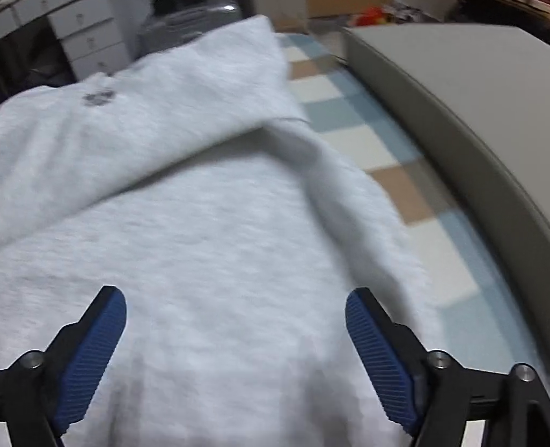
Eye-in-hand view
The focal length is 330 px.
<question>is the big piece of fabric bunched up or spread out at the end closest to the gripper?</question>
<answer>it's spread out fairly flat at that end.</answer>
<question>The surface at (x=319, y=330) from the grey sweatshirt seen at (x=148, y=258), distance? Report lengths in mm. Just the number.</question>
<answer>129</answer>
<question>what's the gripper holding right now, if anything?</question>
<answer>it isn't holding anything, its fingers are apart with nothing gripped between them.</answer>
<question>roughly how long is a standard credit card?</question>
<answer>a standard credit card is about 8.6 cm long.</answer>
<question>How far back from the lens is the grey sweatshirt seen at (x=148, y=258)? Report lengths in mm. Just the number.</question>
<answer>225</answer>
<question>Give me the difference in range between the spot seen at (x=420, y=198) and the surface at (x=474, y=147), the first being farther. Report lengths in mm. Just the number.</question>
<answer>34</answer>
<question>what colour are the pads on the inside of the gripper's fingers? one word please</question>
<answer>blue</answer>
